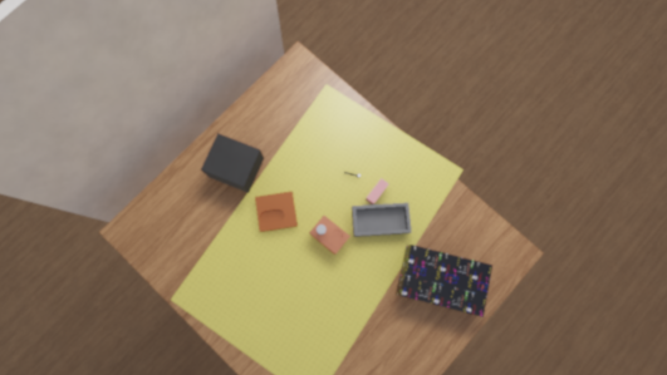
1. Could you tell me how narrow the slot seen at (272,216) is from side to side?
3.2 cm
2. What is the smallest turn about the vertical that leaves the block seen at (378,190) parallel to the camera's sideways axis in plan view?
53 deg
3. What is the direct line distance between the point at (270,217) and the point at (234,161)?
16.5 cm
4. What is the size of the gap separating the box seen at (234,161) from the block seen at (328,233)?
18.7 cm
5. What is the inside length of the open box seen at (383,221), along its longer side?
12.3 cm
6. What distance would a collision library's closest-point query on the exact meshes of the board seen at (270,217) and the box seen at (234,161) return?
2.1 cm
